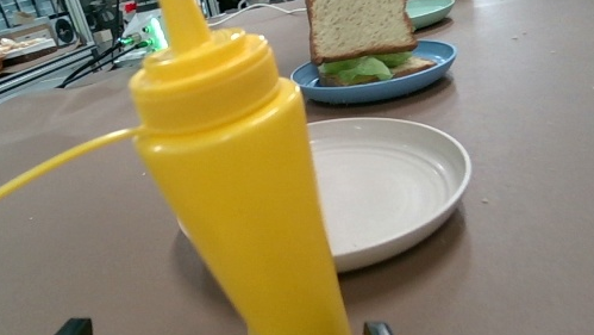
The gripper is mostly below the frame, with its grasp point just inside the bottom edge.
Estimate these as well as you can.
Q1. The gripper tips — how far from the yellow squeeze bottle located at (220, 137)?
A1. 3.3 inches.

